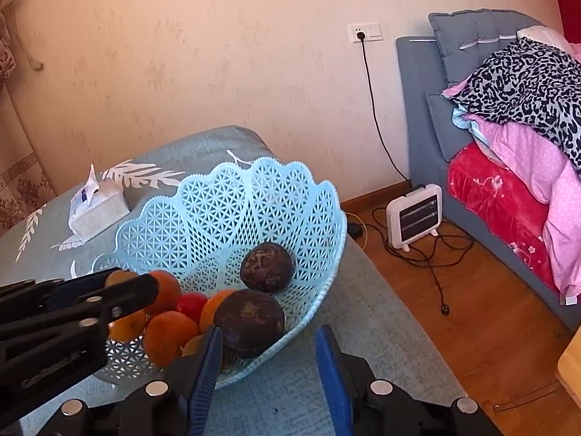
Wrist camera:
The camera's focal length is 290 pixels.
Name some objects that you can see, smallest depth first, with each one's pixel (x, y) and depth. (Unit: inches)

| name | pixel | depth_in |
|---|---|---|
| orange fruit | [117, 276] | 6.5 |
| orange fruit | [166, 333] | 6.6 |
| orange fruit | [208, 311] | 7.1 |
| red fruit | [191, 305] | 7.9 |
| light blue plastic basket | [202, 234] | 11.0 |
| white tissue pack | [97, 206] | 14.7 |
| white electric heater | [416, 214] | 45.1 |

